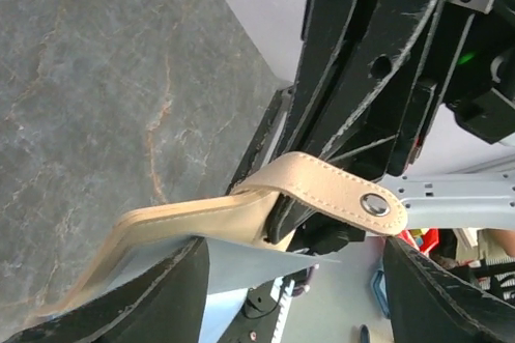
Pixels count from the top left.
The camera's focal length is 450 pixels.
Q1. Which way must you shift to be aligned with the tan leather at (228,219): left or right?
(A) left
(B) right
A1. (A) left

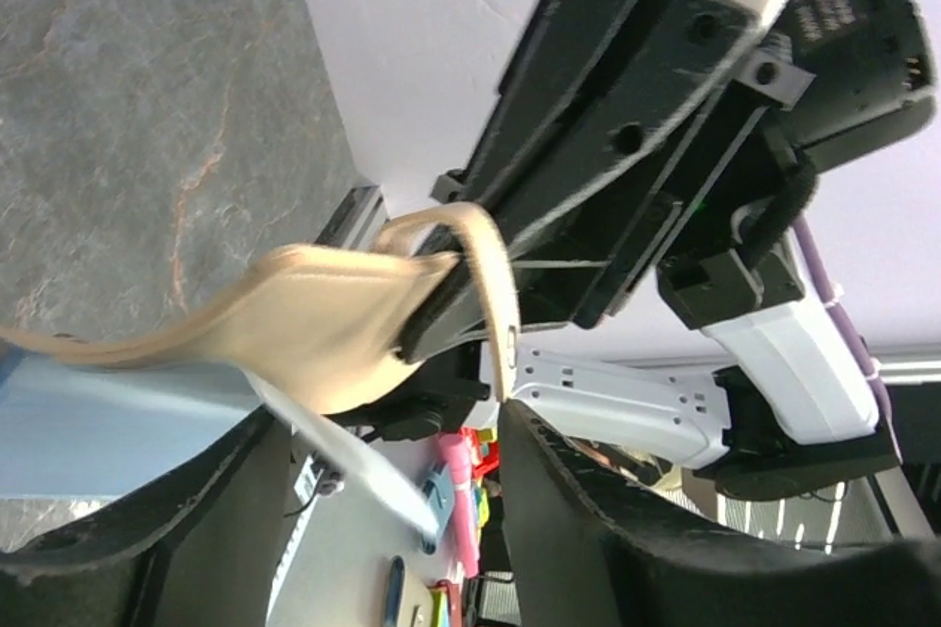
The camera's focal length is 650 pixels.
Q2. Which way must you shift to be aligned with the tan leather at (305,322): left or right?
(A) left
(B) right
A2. (A) left

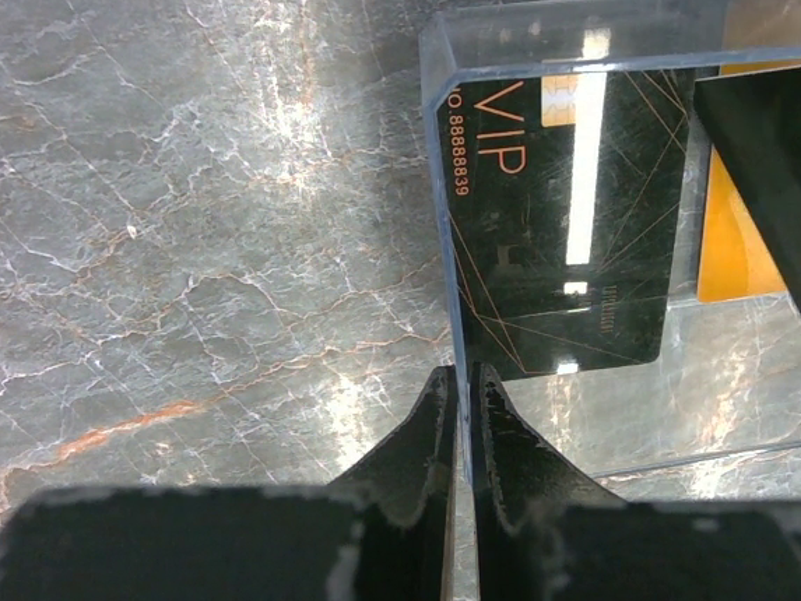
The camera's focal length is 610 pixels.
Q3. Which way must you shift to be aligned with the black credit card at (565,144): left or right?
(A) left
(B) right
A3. (B) right

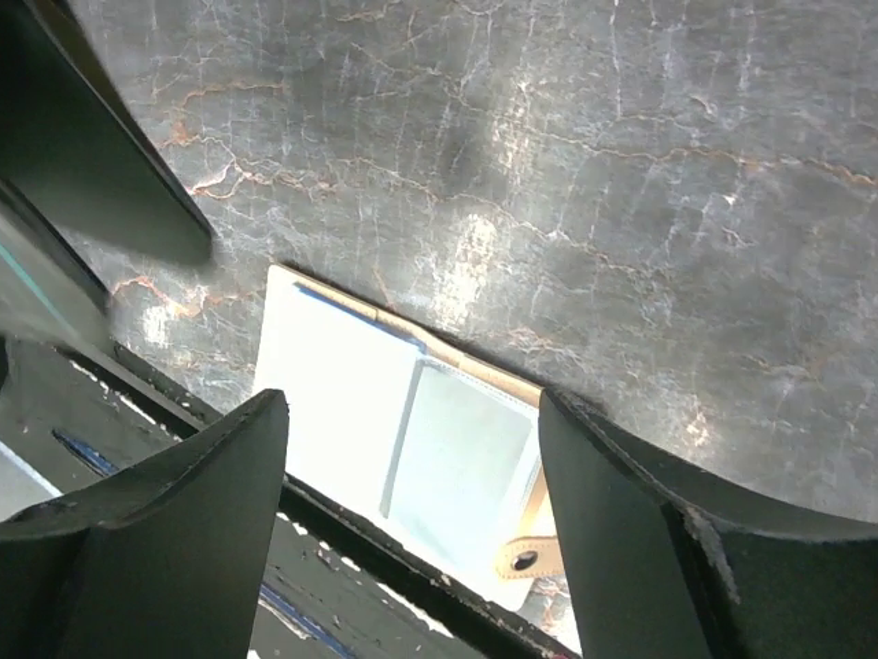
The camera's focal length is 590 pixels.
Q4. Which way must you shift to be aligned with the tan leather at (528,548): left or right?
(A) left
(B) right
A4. (B) right

